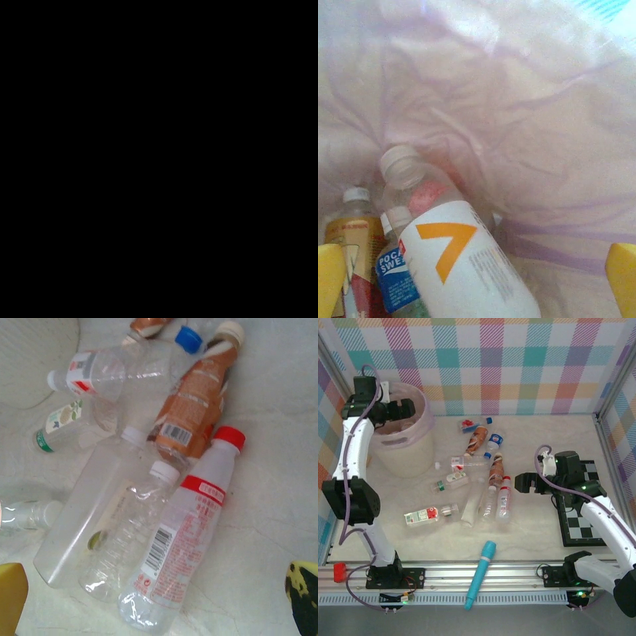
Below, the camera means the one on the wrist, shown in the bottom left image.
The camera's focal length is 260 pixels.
Question: How far should the hand move laterally to line up with the red-capped bottle at (x=191, y=517)?
A) right: 0.033 m B) left: 0.033 m
Answer: A) right: 0.033 m

Question: How far must the arm move sideways so the gripper is aligned with the brown bottle at (x=197, y=411)?
A) right: 0.042 m B) left: 0.042 m
Answer: A) right: 0.042 m

Question: What is the forward (approach-axis) distance from the jaw tips to the brown bottle at (x=197, y=411)?
A) 0.054 m B) 0.030 m C) 0.100 m D) 0.184 m
Answer: D) 0.184 m

Question: What's the along-axis gap between the gripper tips and the red-capped bottle at (x=191, y=517)?
A) 0.043 m B) 0.086 m C) 0.061 m D) 0.122 m
Answer: D) 0.122 m

Question: tell me up or down in the wrist image to point at the brown bottle at (x=197, y=411)
A) down B) up
Answer: B) up

